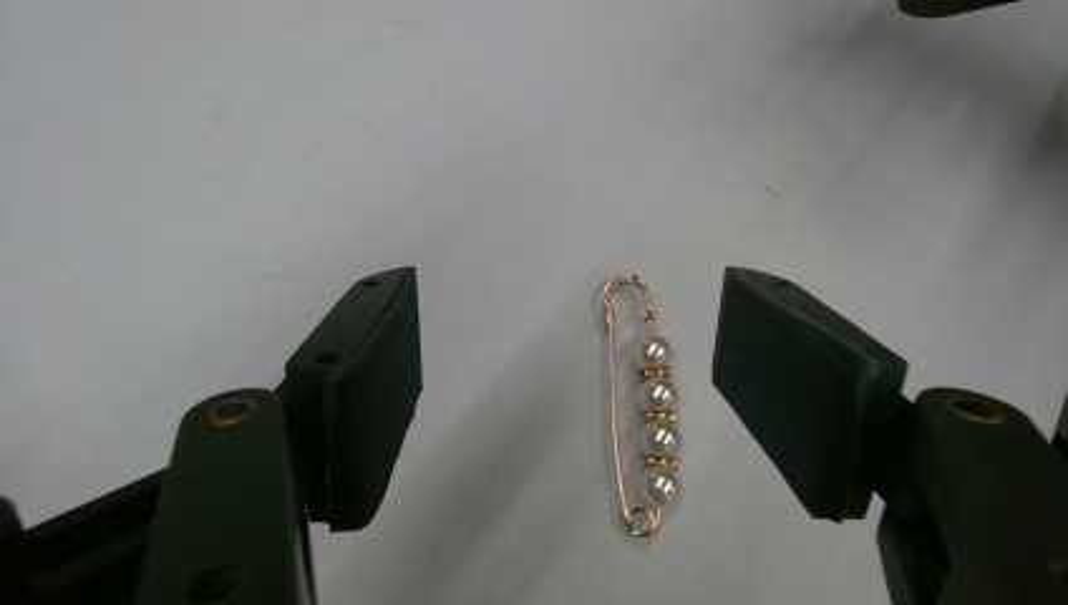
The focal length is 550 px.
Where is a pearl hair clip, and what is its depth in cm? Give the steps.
Position in the image: (661, 439)
Edge pixels: (634, 275), (650, 531)
Apparent size = √((650 − 634)² + (531 − 275)²) = 256 px
True size ≈ 7.6 cm
Depth = focal length × true size ÷ apparent size = 550 × 7.6 ÷ 256 = 16.3 cm
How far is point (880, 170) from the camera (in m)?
0.212
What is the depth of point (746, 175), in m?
0.201
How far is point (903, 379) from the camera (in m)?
0.072
